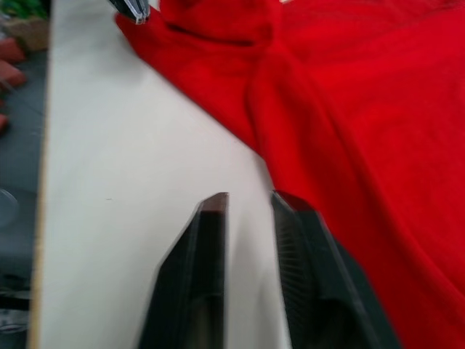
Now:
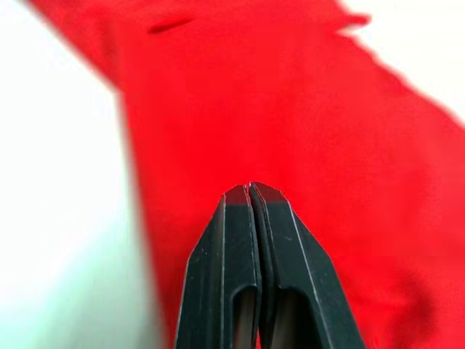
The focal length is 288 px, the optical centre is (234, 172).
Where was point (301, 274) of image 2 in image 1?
on the gripper
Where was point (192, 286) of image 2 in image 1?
on the gripper
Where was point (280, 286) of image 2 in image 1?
on the gripper
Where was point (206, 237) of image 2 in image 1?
on the gripper
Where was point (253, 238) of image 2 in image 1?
on the gripper
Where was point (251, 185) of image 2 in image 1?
on the gripper
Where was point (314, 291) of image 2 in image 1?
on the gripper
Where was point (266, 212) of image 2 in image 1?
on the gripper
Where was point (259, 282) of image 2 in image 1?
on the gripper
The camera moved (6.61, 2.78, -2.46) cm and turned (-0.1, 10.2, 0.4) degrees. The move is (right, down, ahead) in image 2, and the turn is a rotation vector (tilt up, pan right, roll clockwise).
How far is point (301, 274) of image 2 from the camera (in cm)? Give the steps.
Same point in image 1: it moves with the camera, so can't triangulate
Depth by eye ≈ 5.8 cm
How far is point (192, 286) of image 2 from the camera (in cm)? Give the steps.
Same point in image 1: it moves with the camera, so can't triangulate
Depth by eye ≈ 5.8 cm
